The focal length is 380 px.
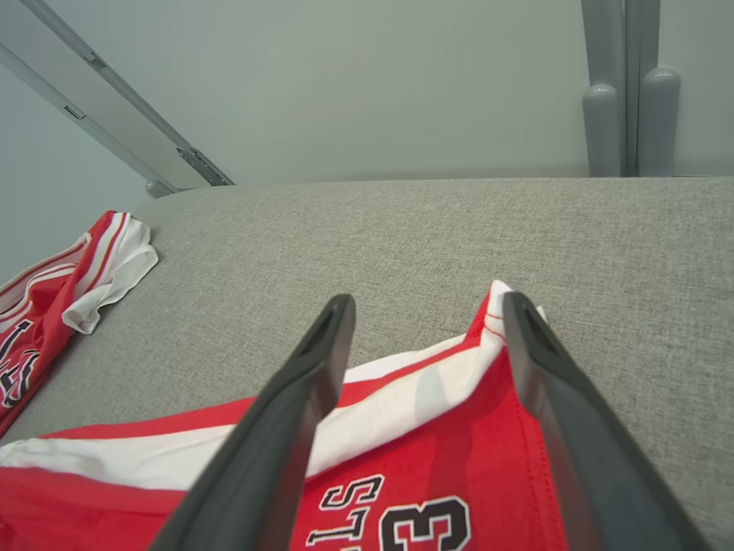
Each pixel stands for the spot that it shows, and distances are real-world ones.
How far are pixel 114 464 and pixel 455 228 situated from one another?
215mm

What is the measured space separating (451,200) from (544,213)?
56 mm

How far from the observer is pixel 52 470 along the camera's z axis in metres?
0.21

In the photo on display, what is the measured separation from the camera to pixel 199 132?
0.94 meters

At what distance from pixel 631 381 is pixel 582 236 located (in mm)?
70

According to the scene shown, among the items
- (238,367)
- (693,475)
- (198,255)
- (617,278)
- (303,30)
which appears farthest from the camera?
(303,30)

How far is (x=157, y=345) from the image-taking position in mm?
271

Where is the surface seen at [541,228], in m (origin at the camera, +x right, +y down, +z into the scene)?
(0.086, -0.023, 0.176)

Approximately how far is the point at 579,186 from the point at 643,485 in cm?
16.7

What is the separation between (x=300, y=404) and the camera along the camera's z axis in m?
0.07

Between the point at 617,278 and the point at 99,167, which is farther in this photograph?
the point at 99,167

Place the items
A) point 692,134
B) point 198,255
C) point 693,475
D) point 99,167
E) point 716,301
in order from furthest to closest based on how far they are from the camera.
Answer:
point 99,167 > point 692,134 > point 198,255 > point 716,301 > point 693,475

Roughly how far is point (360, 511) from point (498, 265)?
0.381ft

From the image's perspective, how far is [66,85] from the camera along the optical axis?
2.766ft

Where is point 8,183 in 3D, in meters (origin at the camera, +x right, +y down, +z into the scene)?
(-0.701, -0.181, 0.797)

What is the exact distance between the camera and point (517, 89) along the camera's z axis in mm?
445

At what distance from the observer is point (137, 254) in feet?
1.20

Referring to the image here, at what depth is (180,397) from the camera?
0.746 ft

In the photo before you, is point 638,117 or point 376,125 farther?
point 376,125

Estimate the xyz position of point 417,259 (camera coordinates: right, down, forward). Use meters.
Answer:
(0.028, -0.009, 0.201)

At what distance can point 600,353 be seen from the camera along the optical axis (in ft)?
0.42

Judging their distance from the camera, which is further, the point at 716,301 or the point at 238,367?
the point at 238,367

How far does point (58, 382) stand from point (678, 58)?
2.096ft
